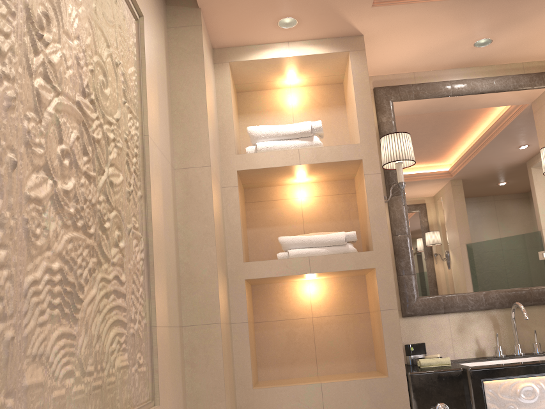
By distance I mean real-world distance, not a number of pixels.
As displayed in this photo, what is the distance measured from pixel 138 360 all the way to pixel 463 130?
2331 mm

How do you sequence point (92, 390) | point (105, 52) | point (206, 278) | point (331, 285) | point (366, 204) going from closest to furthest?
1. point (92, 390)
2. point (105, 52)
3. point (206, 278)
4. point (366, 204)
5. point (331, 285)

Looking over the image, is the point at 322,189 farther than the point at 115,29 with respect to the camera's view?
Yes

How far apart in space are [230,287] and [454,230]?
1314 mm

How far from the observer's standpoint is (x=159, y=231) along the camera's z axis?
197 cm

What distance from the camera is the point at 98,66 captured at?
1543 millimetres

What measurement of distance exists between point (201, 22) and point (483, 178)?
1759mm

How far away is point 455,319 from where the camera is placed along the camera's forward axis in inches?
119

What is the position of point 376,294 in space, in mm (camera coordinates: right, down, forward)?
(487, 422, 2652)

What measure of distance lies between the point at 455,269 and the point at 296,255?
97 cm

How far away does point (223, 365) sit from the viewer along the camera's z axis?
2.19m

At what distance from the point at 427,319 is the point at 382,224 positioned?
0.72 m

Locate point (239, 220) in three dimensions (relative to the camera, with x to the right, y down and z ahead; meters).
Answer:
(-0.15, 0.08, 2.67)

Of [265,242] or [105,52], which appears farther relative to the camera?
[265,242]

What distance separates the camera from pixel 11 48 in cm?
104

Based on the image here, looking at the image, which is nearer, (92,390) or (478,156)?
(92,390)

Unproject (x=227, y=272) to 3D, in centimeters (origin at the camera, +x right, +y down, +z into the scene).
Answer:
(-21, 31, 259)

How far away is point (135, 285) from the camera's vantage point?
170 centimetres

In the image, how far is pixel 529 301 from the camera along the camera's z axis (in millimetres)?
2986

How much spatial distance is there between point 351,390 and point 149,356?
1.09 meters

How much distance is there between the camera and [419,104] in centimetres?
326

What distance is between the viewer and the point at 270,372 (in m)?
2.88

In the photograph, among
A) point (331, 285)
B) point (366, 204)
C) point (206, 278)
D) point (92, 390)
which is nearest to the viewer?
point (92, 390)
